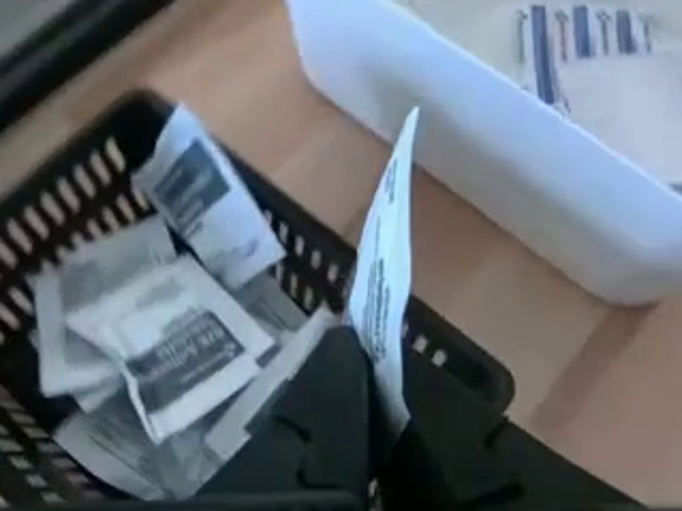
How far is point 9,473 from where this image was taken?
0.586 ft

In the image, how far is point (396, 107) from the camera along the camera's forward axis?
252 millimetres

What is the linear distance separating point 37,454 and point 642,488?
191mm

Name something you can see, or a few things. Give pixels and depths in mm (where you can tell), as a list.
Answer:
- white packet (385, 268)
- black bin (20, 308): 235 mm

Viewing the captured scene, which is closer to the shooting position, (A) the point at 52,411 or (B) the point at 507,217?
(A) the point at 52,411

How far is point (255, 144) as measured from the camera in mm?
281

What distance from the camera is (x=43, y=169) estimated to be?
0.214m

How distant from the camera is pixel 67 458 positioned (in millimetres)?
218

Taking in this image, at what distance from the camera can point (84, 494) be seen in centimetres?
20.4

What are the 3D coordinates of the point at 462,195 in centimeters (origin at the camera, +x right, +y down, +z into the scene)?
(4.7, -2.3, 26.9)

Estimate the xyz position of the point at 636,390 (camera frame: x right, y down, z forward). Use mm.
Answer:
(101, 46, 244)

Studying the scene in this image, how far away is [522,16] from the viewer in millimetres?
298

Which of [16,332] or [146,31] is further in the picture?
[146,31]

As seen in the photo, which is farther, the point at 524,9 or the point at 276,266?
the point at 524,9

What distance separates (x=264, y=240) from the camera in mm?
216

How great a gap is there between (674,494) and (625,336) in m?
0.054

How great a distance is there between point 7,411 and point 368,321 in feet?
0.525

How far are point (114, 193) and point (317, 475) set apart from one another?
0.652 ft
